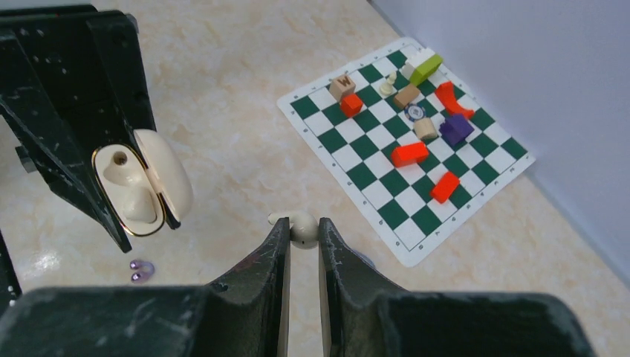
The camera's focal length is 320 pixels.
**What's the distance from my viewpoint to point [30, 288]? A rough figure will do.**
37 centimetres

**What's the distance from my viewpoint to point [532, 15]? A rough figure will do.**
46 centimetres

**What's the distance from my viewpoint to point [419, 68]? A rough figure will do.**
57 centimetres

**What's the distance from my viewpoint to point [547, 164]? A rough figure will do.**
54 centimetres

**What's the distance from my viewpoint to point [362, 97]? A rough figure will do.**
56 centimetres

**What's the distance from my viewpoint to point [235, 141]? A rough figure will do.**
49 centimetres

